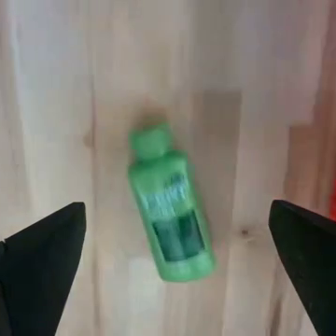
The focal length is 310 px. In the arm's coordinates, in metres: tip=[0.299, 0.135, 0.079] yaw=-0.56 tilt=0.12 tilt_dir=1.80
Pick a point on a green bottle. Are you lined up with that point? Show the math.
Green bottle: pixel (172, 219)
Going straight down, the gripper lands at: (185, 172)
Offset right in the picture ≈ -0.007 m
Offset up in the picture ≈ -0.028 m
Picture right, in the arm's axes = (cos(yaw), sin(yaw)) = (cos(-0.56), sin(-0.56)) = (0.847, -0.531)
Picture up, in the arm's axes = (-sin(yaw), cos(yaw)) = (0.531, 0.847)
Move = offset right * picture right + offset up * picture up = -0.007 * (0.847, -0.531) + (-0.028) * (0.531, 0.847) = (-0.021, -0.020) m
Goal = tip + move = (0.299, 0.135) + (-0.021, -0.020) = (0.278, 0.115) m
Length of the move = sqrt((-0.021)^2 + (-0.020)^2) = 0.029 m
Lined up (within 0.02 m)? 0.029 >= 0.02, so no
